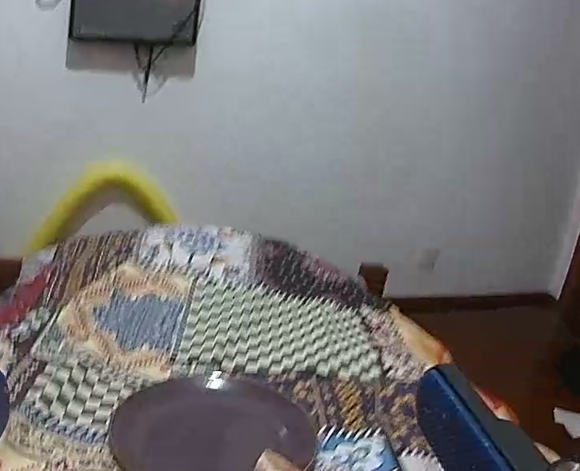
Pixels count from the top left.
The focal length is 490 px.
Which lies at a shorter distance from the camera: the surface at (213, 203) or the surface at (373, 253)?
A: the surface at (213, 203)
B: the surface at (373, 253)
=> A
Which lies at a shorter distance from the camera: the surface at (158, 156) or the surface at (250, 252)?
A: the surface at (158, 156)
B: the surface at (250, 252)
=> B
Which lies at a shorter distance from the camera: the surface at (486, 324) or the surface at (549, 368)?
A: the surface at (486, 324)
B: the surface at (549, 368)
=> B
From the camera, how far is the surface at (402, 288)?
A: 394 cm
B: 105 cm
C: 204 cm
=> C
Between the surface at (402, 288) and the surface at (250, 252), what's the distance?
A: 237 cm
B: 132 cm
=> B
